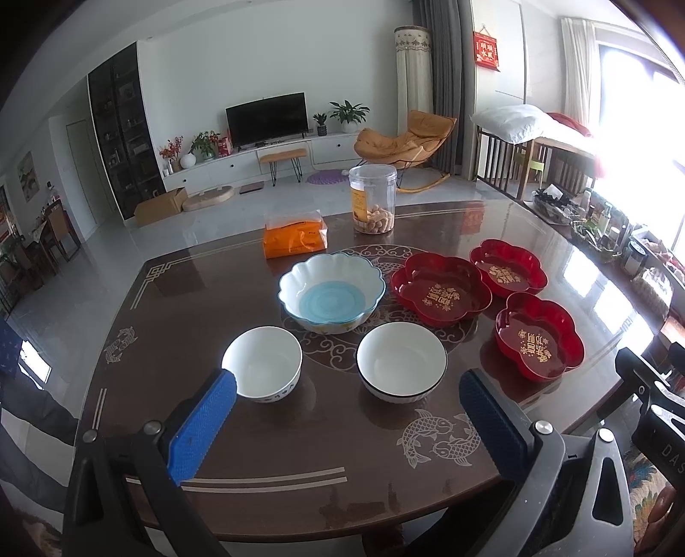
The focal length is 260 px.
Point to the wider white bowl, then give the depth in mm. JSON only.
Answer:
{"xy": [401, 361], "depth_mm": 341}

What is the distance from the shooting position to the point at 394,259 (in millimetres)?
557

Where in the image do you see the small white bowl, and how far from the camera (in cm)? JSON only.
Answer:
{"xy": [262, 363], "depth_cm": 35.5}

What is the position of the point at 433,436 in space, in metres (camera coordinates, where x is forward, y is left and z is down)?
(0.284, -0.110, 0.178)

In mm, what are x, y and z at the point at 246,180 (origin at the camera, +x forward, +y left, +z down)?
(2567, 1095, -1261)

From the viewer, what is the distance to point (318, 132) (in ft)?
8.264

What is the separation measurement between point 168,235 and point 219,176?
2.990ft

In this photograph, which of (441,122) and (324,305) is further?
(441,122)

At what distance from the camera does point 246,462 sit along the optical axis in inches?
10.55

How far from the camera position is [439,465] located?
0.833 ft

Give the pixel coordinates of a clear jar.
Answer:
(373,199)

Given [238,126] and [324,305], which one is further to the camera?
[238,126]

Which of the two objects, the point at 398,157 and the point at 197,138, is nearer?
the point at 398,157

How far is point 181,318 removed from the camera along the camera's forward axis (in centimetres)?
46.4

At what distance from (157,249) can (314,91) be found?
227.3 cm

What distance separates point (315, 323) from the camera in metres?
0.374

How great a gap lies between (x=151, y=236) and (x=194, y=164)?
3.164 feet

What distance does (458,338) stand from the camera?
1.288 feet

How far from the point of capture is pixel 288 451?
0.282 metres

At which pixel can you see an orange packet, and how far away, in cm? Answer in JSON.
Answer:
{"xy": [296, 240], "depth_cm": 57.6}

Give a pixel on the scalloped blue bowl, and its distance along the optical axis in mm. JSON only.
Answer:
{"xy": [332, 298], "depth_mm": 466}

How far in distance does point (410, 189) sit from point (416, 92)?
4.009 ft
